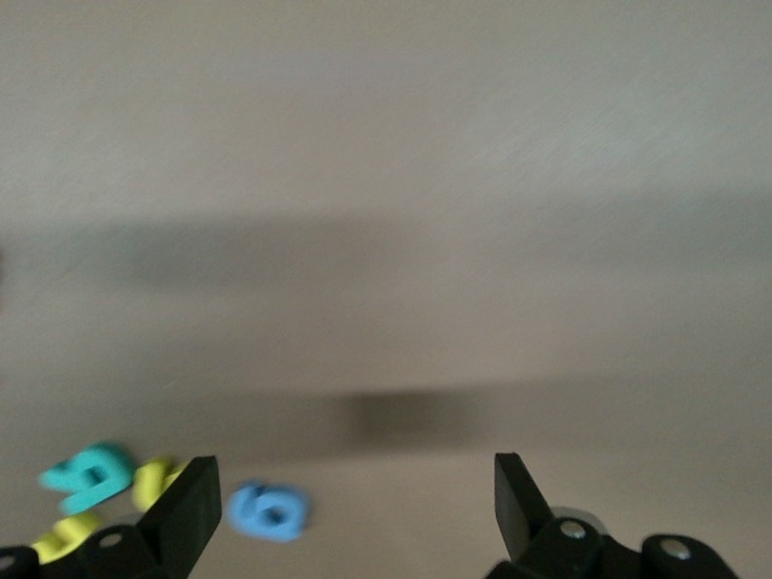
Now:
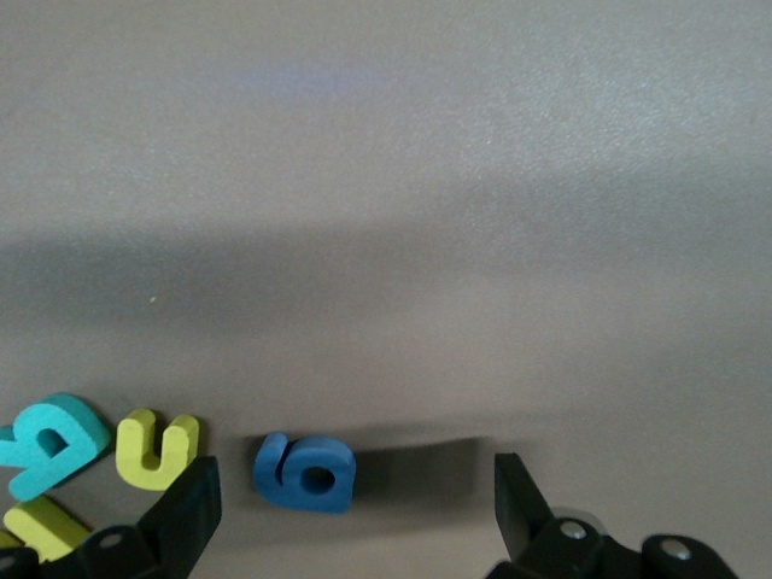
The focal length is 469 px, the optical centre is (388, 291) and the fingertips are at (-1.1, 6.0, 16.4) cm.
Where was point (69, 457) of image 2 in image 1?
[105, 487]
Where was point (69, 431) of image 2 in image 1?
[106, 469]
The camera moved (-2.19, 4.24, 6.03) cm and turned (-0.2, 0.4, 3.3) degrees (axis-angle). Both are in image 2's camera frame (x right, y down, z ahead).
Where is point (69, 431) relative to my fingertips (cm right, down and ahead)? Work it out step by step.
Match in image 1: (106, 469)
Lens distortion: small
Corrected for the turn = (106, 469) rotated by (0.2, -0.4, -3.3) degrees = (113, 484)
Shift in y = 484 - 431 = 53 px
Pixels from centre = 484 - 291 = 193 px
Depth = (focal length · move down - pixels from centre · move ahead) / shift = (469 · 4.24 - 193 · 6.03) / 53 = (1988.56 - 1163.79) / 53 = 824.77 / 53 = 15.6 cm
Right of the camera ≈ -10.8 cm
Down from the camera ≈ 4.8 cm
From the fingertips = (right, down, depth) - fingertips = (-10.8, 4.8, 15.6) - (-1.1, 6.0, 16.4) = (-9.7, -1.2, -0.8) cm
Between the fingers? no
